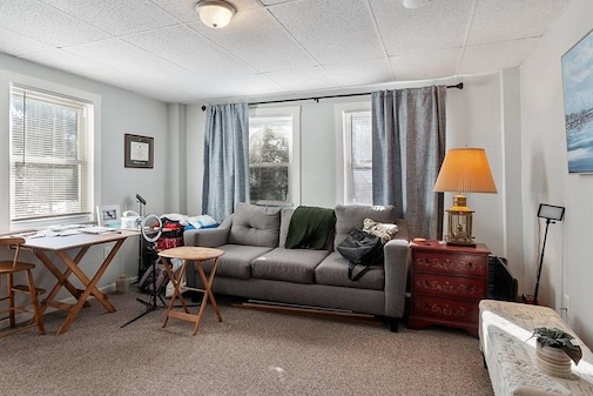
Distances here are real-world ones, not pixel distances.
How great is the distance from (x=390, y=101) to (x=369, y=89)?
0.34 metres

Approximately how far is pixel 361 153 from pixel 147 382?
2893mm

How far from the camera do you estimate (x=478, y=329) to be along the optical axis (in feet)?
8.43

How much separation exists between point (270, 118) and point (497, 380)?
11.5ft

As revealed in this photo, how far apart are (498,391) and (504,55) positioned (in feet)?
8.49

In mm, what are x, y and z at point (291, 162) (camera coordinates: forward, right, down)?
(4222, -52, -440)

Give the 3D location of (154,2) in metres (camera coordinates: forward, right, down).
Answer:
(2.03, -0.85, -1.17)

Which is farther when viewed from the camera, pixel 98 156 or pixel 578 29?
pixel 98 156

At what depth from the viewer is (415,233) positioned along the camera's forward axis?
352 centimetres

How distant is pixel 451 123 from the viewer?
3.50m

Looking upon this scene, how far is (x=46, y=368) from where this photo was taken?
2300 millimetres

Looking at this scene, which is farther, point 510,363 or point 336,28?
point 336,28

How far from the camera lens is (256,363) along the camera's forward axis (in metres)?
2.33

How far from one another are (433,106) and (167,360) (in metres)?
3.21

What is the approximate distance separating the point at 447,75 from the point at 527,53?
743 millimetres

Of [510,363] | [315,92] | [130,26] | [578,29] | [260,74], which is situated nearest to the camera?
[510,363]

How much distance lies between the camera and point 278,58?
2960 mm

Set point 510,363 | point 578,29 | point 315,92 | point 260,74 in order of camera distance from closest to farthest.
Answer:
1. point 510,363
2. point 578,29
3. point 260,74
4. point 315,92

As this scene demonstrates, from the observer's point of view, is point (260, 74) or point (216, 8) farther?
point (260, 74)

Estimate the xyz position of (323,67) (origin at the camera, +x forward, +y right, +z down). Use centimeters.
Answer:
(320, 26, -124)

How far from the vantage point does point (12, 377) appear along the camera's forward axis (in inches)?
86.7

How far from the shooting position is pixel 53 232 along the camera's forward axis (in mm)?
3127

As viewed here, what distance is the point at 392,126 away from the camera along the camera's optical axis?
3.60 meters
